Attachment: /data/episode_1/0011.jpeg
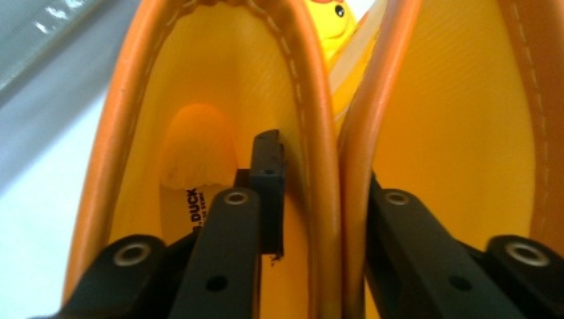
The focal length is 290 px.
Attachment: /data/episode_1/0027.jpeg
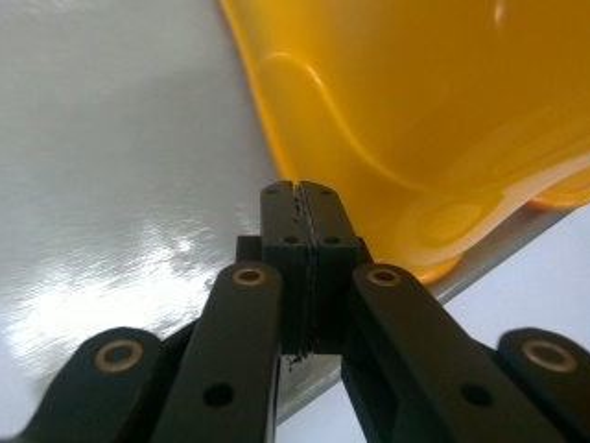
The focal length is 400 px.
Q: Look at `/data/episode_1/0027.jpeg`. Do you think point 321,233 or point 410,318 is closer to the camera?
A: Point 410,318.
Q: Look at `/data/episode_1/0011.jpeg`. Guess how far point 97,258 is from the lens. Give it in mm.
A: Approx. 60 millimetres.
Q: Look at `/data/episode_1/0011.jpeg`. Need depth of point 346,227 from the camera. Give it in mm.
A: Approx. 77 millimetres.
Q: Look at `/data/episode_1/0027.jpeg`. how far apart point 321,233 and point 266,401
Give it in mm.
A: Approx. 46 millimetres.
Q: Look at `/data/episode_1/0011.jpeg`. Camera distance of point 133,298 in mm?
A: Approx. 50 millimetres.
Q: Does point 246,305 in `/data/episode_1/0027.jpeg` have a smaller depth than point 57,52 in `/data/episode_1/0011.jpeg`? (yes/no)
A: Yes.
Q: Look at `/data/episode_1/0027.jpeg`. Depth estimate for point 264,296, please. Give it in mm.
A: Approx. 72 millimetres.
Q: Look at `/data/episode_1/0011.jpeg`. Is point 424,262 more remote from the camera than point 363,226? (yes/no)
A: No.
